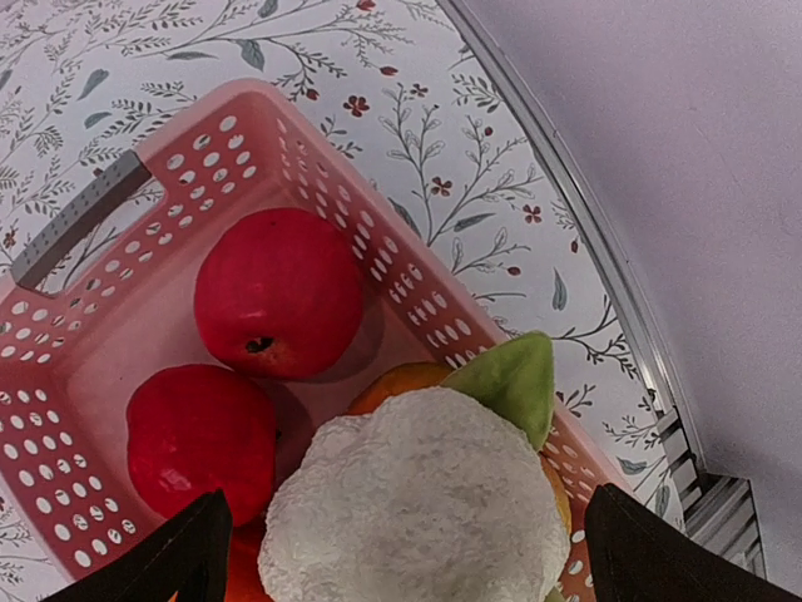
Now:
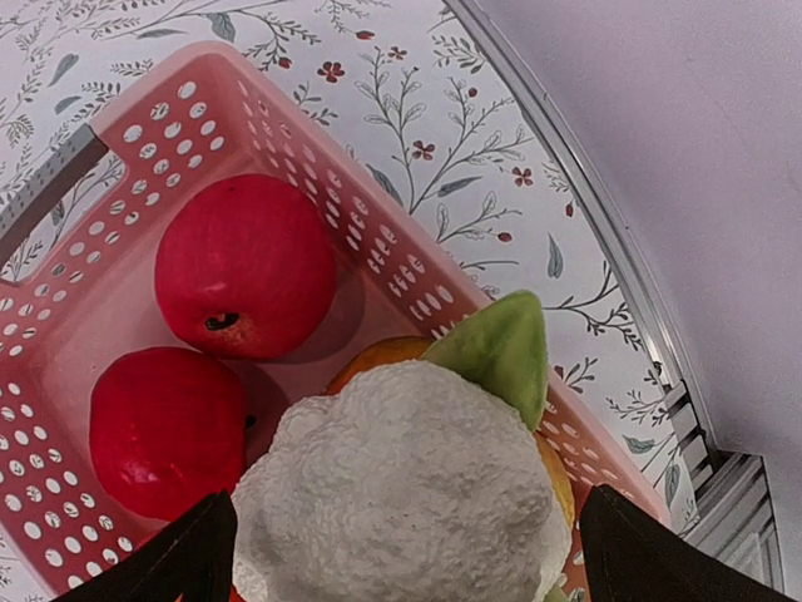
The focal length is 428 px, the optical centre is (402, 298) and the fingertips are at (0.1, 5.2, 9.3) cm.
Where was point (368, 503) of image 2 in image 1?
[402, 509]
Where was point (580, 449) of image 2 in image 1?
[578, 468]
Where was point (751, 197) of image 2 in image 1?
[743, 238]
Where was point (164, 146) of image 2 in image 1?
[202, 173]
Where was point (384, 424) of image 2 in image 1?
[414, 442]
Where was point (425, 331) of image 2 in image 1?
[439, 357]
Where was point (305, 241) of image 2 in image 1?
[339, 274]
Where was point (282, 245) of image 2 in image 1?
[320, 278]
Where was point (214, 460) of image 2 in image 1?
[249, 471]
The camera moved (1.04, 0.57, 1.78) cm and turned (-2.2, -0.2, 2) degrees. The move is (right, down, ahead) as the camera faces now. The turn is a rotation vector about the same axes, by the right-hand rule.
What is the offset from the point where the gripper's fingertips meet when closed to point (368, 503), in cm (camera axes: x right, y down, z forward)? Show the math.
In image 1: (402, 509)
Lens distortion: too large to triangulate
Depth ≈ 9.3 cm
Right of the camera ≈ -0.8 cm
Down from the camera ≈ 4.8 cm
From the fingertips = (right, down, depth) - fingertips = (-0.8, 4.8, 9.3) - (0.1, 5.2, 9.3) = (-0.9, -0.4, 0.0) cm
Would closing now pinch that exact spot? yes
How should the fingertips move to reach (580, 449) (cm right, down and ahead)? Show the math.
In image 1: (578, 468)
Lens distortion: too large to triangulate
Depth ≈ 15.7 cm
Right of the camera ≈ 7.3 cm
Down from the camera ≈ 6.2 cm
From the fingertips = (right, down, depth) - fingertips = (7.3, 6.2, 15.7) - (0.1, 5.2, 9.3) = (7.2, 1.0, 6.4) cm
Would closing now pinch that exact spot? no
